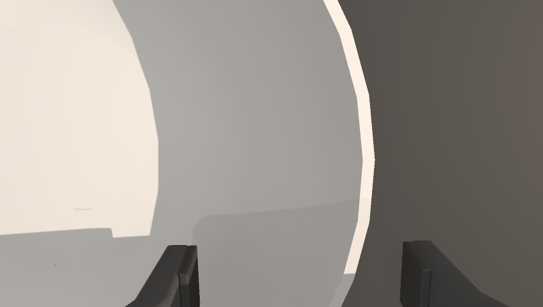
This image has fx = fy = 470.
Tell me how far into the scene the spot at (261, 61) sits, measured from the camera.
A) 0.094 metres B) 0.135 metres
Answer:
B
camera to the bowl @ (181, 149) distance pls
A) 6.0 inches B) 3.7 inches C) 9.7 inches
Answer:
A
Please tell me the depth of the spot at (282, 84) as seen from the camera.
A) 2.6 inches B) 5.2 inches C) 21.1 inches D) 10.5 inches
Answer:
B
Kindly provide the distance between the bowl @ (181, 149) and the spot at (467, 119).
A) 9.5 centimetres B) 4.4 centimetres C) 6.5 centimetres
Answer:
A
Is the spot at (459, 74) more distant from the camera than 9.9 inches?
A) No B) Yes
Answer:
A
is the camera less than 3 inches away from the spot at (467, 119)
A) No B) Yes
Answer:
A
